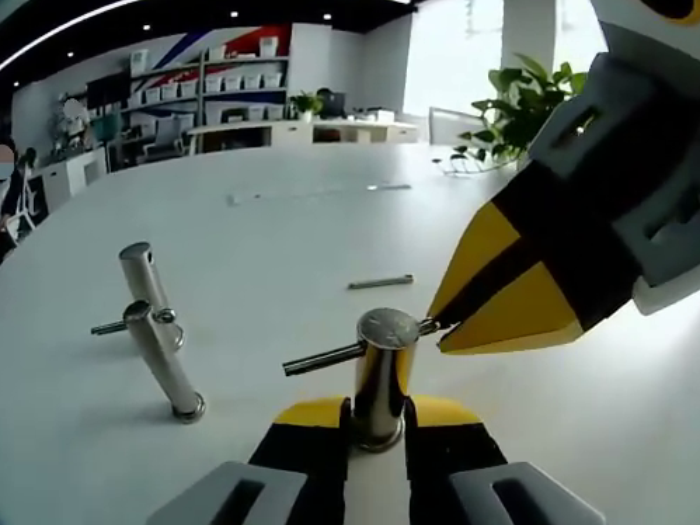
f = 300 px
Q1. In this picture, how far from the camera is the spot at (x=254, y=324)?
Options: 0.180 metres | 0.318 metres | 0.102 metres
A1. 0.180 metres

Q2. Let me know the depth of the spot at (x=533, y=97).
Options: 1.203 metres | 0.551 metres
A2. 0.551 metres

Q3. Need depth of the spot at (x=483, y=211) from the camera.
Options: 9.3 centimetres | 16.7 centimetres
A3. 9.3 centimetres

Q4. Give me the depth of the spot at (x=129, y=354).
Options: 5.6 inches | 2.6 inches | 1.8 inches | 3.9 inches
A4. 5.6 inches

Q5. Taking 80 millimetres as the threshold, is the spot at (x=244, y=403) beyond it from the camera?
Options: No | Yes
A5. Yes

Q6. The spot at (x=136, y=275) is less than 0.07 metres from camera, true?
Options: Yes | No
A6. No

